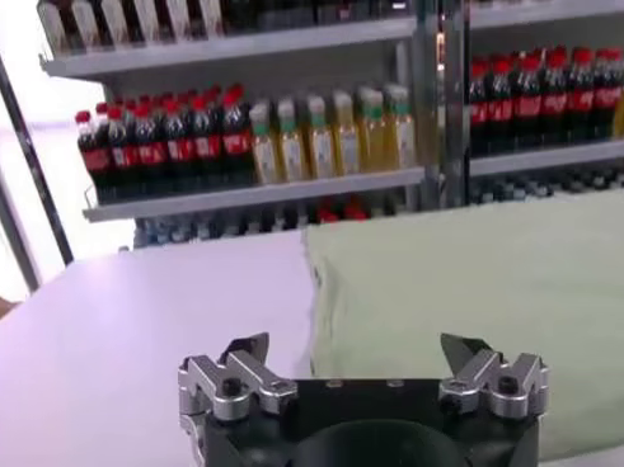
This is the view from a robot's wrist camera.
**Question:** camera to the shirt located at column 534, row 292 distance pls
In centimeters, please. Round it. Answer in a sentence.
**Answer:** In this image, the depth of the shirt located at column 534, row 292 is roughly 38 cm.

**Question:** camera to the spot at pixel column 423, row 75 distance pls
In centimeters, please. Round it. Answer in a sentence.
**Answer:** In this image, the depth of the spot at pixel column 423, row 75 is roughly 100 cm.

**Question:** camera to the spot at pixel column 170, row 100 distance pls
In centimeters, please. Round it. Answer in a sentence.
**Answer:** In this image, the depth of the spot at pixel column 170, row 100 is roughly 106 cm.

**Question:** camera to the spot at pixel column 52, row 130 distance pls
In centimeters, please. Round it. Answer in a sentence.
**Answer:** In this image, the depth of the spot at pixel column 52, row 130 is roughly 167 cm.

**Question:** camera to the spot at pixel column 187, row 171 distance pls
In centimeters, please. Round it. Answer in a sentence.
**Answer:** In this image, the depth of the spot at pixel column 187, row 171 is roughly 110 cm.

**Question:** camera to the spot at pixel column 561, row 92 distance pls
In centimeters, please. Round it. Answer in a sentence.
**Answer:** In this image, the depth of the spot at pixel column 561, row 92 is roughly 105 cm.

